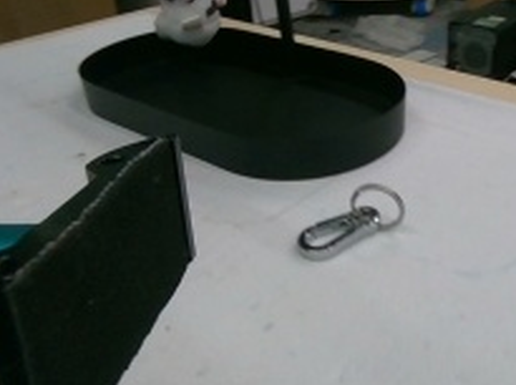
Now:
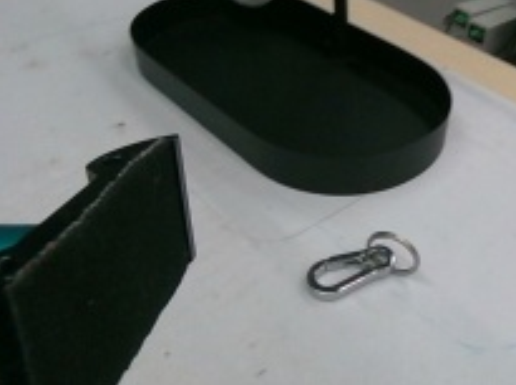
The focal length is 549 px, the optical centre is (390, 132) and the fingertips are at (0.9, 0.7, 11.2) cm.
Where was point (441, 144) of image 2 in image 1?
[402, 128]
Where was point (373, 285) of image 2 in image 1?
[363, 241]
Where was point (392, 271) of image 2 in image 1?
[379, 227]
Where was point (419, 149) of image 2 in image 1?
[382, 129]
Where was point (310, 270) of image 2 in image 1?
[299, 237]
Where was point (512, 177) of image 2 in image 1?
[474, 143]
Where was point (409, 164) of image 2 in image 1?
[375, 144]
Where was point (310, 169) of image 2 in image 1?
[283, 158]
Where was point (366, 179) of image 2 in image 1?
[338, 160]
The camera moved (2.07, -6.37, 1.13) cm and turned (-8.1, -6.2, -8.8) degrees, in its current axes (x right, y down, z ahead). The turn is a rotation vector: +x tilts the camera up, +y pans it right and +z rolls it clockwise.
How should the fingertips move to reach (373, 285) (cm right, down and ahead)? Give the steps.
Match in image 1: (363, 241)
Lens distortion: small
With the camera's turn undone = (363, 241) rotated by (8.1, 6.2, 8.8) degrees = (412, 161)
Shift in y = 161 − 285 = -124 px
Pixels from centre = 161 − 132 = 29 px
Depth = (focal length × move down − pixels from centre × move ahead) / shift = (549 × (-6.37) − 29 × 1.13) / (-124) = (-3497.13 − 32.77) / (-124) = -3529.9 / (-124) = 28.5 cm
Right of the camera = (x − centre x) × depth / focal length = (373 − 390) × 28.5 / 549 = -0.9 cm
Down from the camera = (y − centre y) × depth / focal length = (285 − 132) × 28.5 / 549 = 7.9 cm
Offset = (right, down, depth) − fingertips = (-0.9, 7.9, 28.5) − (0.9, 0.7, 11.2) = (-1.8, 7.2, 17.3) cm
Would the fingertips close on that exact spot? no
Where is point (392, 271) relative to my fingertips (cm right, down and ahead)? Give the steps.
Match in image 1: (379, 227)
Lens distortion: small
With the camera's turn undone = (379, 227) rotated by (8.1, 6.2, 8.8) degrees = (430, 151)
Shift in y = 151 − 271 = -120 px
Pixels from centre = 151 − 132 = 19 px
Depth = (focal length × move down − pixels from centre × move ahead) / shift = (549 × (-6.37) − 19 × 1.13) / (-120) = (-3497.13 − 21.47) / (-120) = -3518.6 / (-120) = 29.3 cm
Right of the camera = (x − centre x) × depth / focal length = (392 − 390) × 29.3 / 549 = 0.1 cm
Down from the camera = (y − centre y) × depth / focal length = (271 − 132) × 29.3 / 549 = 7.4 cm
Offset = (right, down, depth) − fingertips = (0.1, 7.4, 29.3) − (0.9, 0.7, 11.2) = (-0.8, 6.7, 18.1) cm
Would the fingertips close on that exact spot? no
